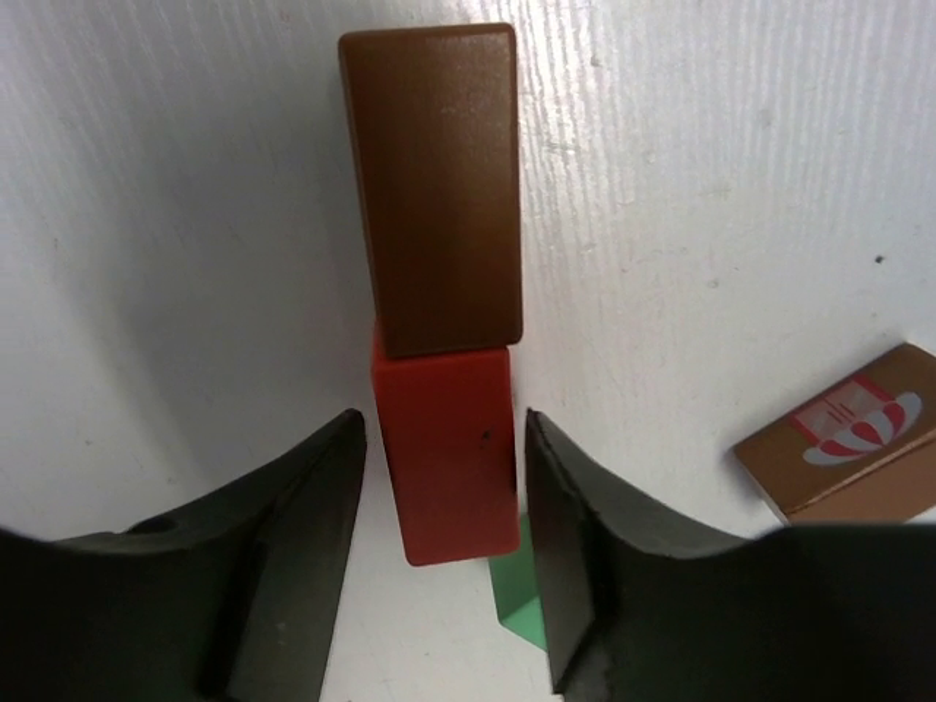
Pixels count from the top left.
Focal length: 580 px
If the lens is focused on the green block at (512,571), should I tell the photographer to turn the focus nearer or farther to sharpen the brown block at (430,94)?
nearer
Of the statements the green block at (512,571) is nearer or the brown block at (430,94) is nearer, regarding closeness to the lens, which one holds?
the brown block is nearer
